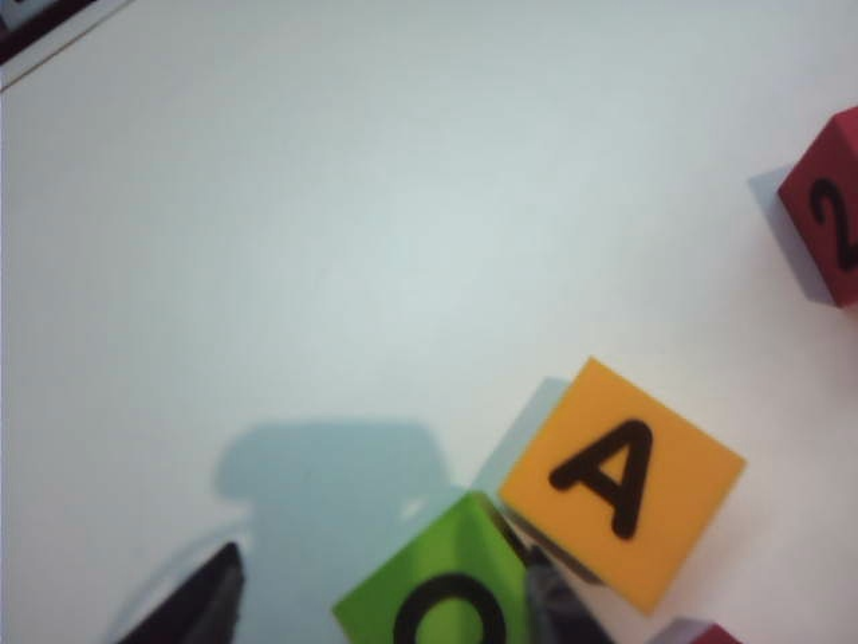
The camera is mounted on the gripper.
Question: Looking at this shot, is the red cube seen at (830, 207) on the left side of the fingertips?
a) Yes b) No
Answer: b

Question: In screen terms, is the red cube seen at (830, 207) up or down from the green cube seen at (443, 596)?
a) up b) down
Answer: a

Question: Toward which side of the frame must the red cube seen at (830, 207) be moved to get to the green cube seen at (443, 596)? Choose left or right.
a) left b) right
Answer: a

